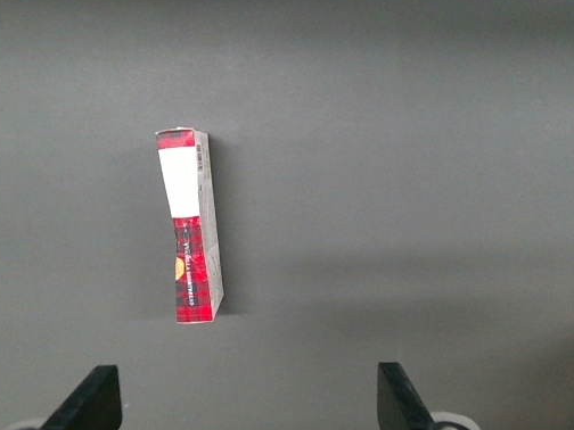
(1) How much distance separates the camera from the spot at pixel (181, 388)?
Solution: 57.4 cm
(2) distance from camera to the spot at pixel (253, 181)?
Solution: 53.3 cm
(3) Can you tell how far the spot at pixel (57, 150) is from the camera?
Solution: 52.0 cm
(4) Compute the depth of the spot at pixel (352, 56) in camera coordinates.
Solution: 51.3 cm
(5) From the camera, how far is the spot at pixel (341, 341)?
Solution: 56.9 cm
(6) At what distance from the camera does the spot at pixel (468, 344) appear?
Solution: 57.1 cm
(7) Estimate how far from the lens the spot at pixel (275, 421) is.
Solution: 58.5 cm
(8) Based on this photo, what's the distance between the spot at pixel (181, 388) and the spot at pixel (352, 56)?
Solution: 46.8 cm
